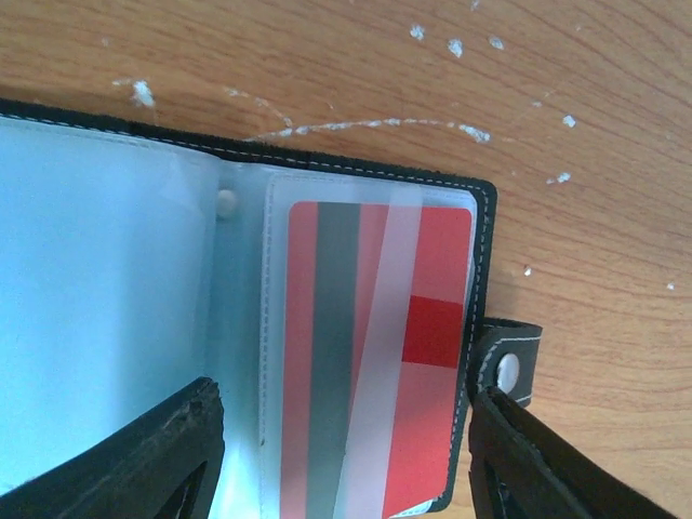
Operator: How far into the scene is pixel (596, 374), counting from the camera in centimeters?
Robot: 15.0 cm, roughly.
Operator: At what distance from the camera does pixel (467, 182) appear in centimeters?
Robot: It's 12.4 cm away.
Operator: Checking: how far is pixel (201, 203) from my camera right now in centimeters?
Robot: Depth: 9.5 cm.
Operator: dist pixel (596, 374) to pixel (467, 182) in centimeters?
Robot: 8.8 cm
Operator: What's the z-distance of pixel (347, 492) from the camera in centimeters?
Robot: Close to 10.6 cm.
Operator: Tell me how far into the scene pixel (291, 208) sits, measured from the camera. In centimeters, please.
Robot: Close to 9.1 cm.
